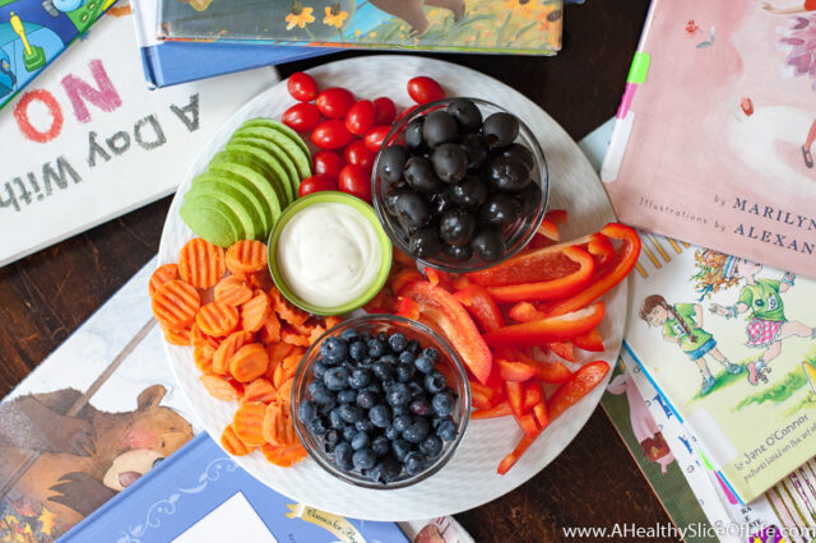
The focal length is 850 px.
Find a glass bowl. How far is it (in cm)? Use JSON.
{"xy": [443, 365], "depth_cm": 55.7}
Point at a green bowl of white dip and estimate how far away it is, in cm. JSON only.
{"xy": [329, 253], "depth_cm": 55.3}
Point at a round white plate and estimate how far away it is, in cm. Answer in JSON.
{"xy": [481, 437], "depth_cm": 58.7}
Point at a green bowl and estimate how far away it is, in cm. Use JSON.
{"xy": [329, 200], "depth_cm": 56.5}
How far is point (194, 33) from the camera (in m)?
0.553
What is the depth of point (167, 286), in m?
0.574
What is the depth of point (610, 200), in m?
0.597
